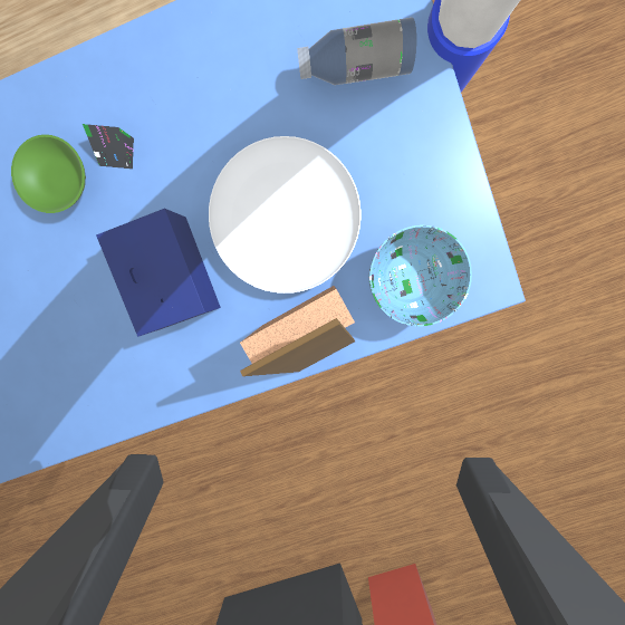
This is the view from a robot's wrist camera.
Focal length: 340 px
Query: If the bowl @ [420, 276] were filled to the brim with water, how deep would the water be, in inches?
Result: approximately 2.2 inches
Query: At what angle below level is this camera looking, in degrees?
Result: approximately 83 degrees
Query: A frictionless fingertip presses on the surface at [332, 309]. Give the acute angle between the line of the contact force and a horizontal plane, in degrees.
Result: approximately 90 degrees
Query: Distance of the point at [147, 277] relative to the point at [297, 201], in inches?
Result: approximately 8.1 inches
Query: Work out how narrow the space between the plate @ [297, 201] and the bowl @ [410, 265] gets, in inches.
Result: approximately 1.1 inches
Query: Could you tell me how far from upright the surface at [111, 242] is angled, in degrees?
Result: approximately 90 degrees
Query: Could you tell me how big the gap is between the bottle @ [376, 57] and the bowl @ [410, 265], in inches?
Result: approximately 7.2 inches
